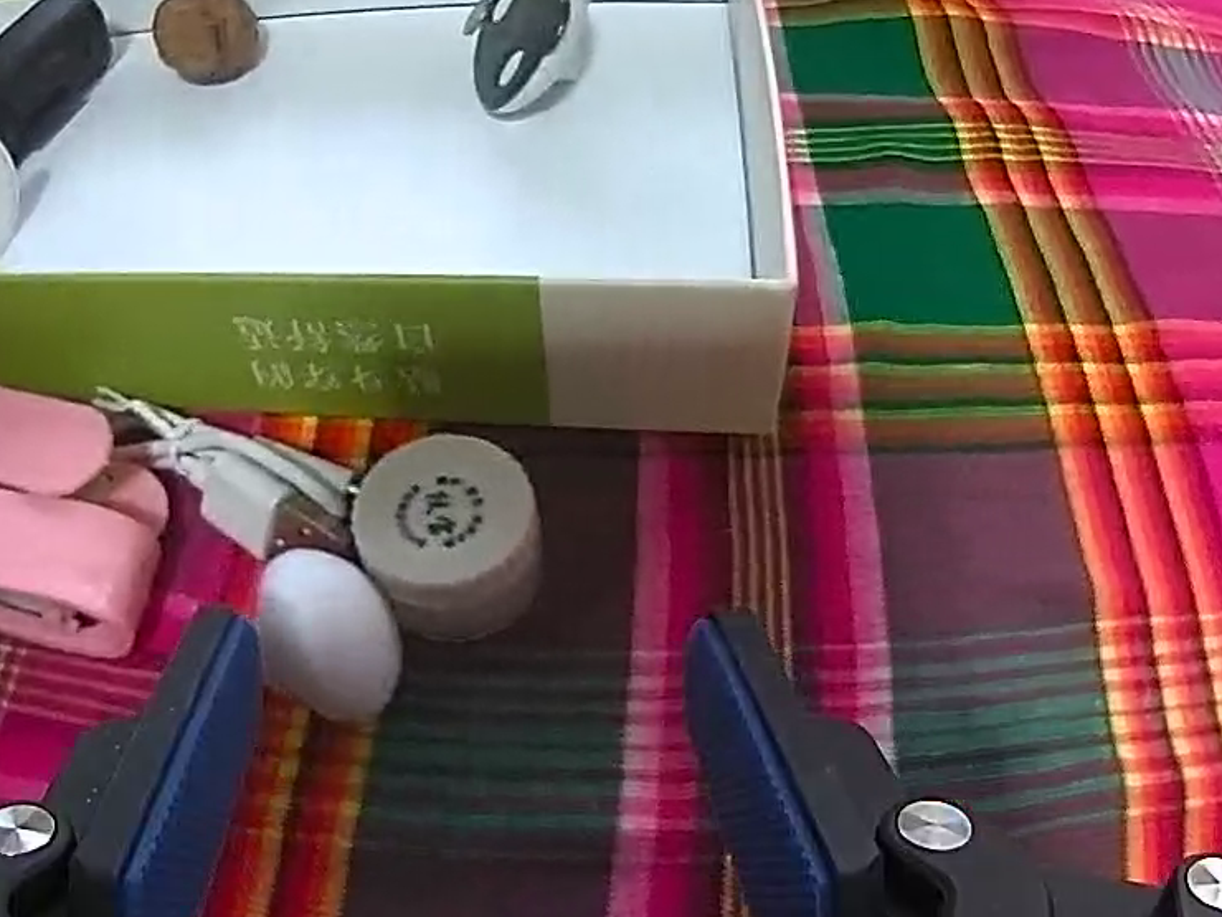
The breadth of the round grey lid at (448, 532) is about 27 mm.
